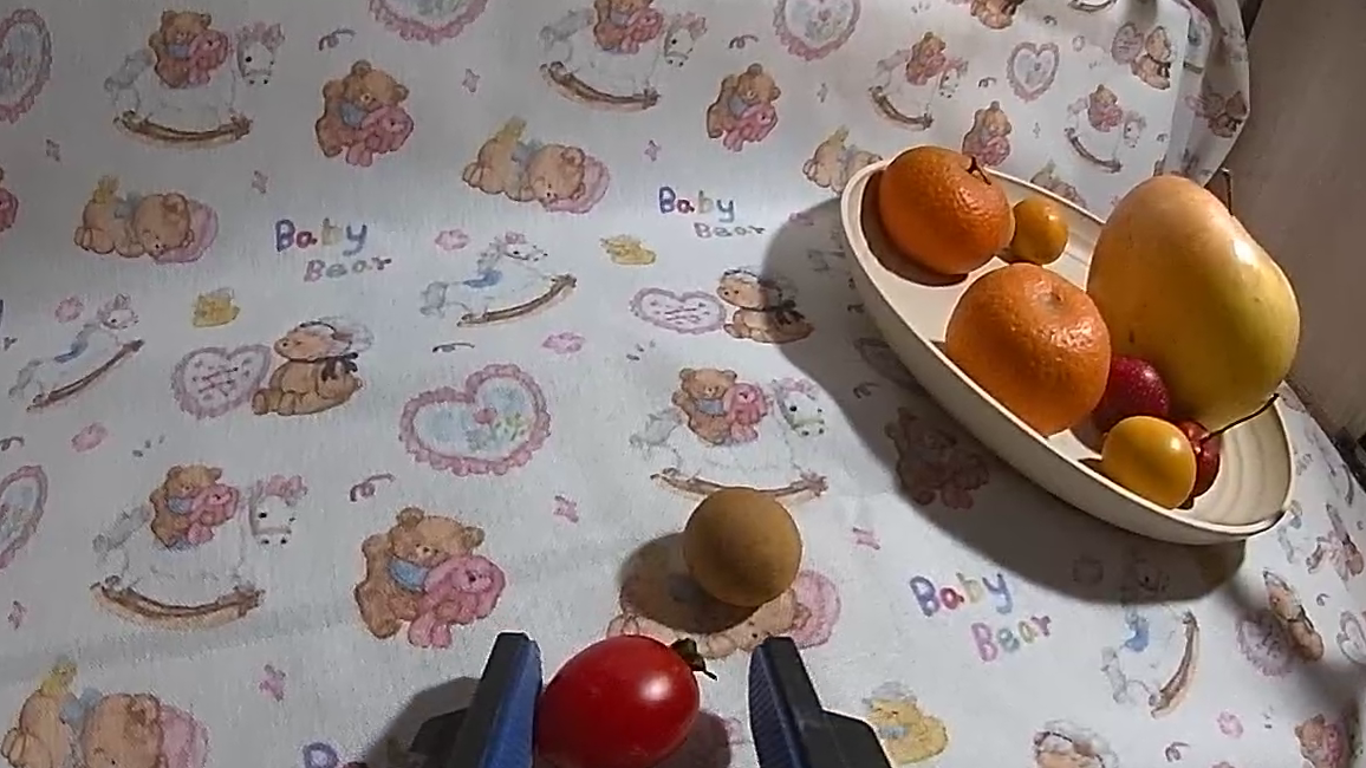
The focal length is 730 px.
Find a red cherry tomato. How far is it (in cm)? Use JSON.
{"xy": [618, 707], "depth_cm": 11.0}
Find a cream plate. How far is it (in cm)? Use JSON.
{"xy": [1220, 506], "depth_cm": 18.8}
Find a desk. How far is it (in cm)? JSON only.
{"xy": [192, 435], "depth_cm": 15.7}
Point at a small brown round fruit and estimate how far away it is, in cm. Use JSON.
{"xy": [742, 547], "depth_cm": 13.8}
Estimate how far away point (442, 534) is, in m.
0.150
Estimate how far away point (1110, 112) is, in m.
0.285
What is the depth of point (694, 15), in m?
0.203
